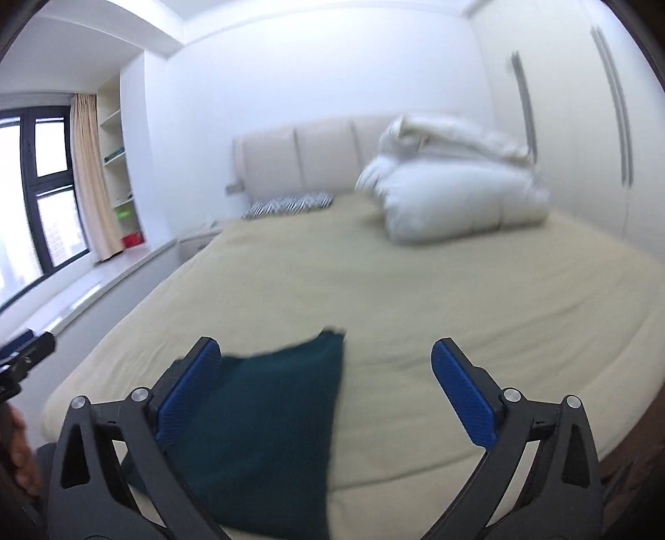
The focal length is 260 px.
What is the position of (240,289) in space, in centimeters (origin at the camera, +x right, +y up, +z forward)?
(-21.5, -3.0, 61.8)

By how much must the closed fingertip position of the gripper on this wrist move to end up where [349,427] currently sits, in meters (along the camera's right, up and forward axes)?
(0.021, -0.123, 0.116)

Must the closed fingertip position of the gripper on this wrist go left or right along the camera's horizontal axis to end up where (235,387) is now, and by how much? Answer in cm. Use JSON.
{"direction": "left", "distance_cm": 12.4}

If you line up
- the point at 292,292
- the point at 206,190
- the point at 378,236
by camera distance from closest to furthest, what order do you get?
the point at 292,292 < the point at 378,236 < the point at 206,190

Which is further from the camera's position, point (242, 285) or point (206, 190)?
point (206, 190)

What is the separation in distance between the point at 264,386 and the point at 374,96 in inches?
77.87

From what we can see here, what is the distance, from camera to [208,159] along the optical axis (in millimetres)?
2014

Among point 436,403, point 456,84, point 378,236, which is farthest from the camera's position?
point 456,84

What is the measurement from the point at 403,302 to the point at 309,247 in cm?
45.4

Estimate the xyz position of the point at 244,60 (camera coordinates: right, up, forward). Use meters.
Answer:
(-0.730, 1.886, 1.605)

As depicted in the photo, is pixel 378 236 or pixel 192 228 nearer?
pixel 378 236

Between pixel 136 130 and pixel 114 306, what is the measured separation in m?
1.64

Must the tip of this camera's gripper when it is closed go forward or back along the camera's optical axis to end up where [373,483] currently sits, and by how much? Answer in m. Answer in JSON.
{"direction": "forward", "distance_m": 0.051}

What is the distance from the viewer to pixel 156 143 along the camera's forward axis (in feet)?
5.74

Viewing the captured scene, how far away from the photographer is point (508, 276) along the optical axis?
0.46 m

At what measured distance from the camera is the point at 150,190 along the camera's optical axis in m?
1.87

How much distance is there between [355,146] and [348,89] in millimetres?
539

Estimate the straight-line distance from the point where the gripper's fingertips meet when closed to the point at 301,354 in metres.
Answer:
0.25

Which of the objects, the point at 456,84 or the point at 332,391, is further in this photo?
the point at 456,84

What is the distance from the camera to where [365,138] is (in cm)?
157.4

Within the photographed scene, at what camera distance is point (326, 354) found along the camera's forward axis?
35.4cm

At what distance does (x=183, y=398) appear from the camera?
0.07 metres

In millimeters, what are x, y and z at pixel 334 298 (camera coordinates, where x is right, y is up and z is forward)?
(11, -42, 510)

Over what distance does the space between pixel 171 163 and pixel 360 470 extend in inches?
101.82

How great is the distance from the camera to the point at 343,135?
62.38 inches

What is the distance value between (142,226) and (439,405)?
2647mm

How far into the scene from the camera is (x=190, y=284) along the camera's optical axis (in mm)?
705
